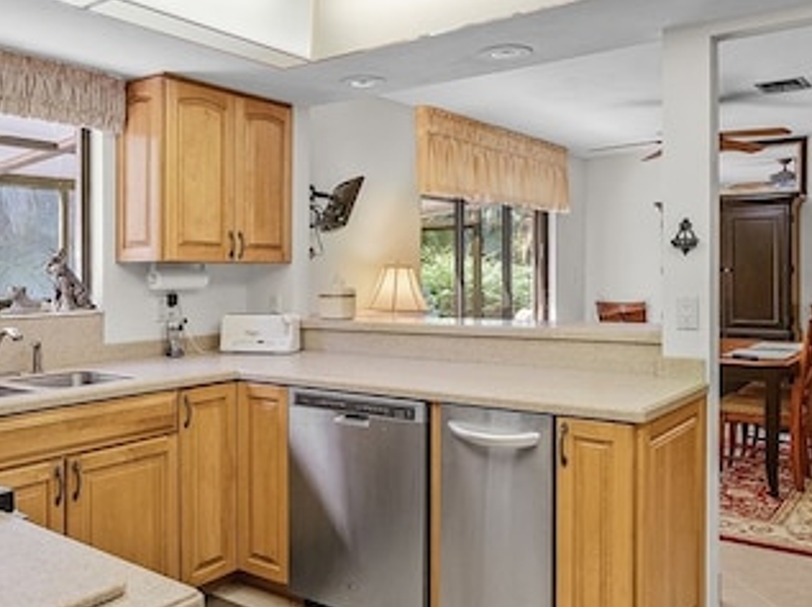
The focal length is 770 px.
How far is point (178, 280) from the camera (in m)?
3.64
